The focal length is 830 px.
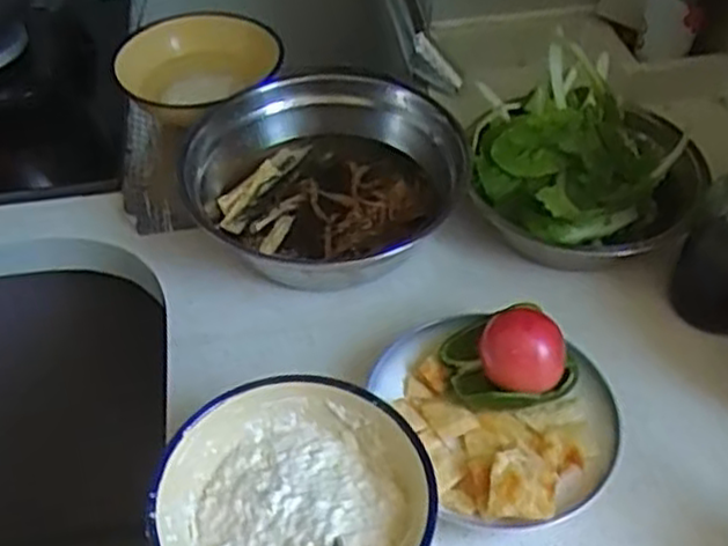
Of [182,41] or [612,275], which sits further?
[182,41]

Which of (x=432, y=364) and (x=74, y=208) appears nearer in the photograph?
(x=432, y=364)

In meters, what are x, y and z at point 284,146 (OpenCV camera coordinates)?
(-0.083, -0.132, 0.863)

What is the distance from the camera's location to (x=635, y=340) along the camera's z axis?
719 mm

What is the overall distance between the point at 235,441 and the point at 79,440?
0.761 meters

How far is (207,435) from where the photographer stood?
56.7 centimetres

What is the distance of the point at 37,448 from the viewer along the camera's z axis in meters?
1.244

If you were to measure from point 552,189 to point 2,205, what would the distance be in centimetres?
57.2

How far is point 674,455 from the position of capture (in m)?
0.608

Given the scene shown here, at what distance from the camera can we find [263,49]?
97.6cm

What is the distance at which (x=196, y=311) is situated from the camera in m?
0.739

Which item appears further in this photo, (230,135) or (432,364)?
(230,135)

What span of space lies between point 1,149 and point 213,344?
1.734 feet

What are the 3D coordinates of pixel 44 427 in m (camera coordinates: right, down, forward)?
(-0.477, 0.231, 1.220)

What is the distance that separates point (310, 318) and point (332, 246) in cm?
6.7

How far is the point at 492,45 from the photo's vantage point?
99.7cm

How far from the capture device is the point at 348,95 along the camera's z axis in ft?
2.911

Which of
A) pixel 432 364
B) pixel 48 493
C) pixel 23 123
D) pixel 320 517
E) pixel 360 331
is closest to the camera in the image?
pixel 320 517

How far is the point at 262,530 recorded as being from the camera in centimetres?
52.6

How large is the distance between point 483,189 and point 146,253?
33.3 centimetres

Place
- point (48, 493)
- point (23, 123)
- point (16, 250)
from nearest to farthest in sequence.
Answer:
point (16, 250)
point (23, 123)
point (48, 493)

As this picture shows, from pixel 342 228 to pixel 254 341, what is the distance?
13.0 centimetres

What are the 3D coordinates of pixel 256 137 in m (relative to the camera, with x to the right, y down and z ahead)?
(-0.111, -0.141, 0.853)
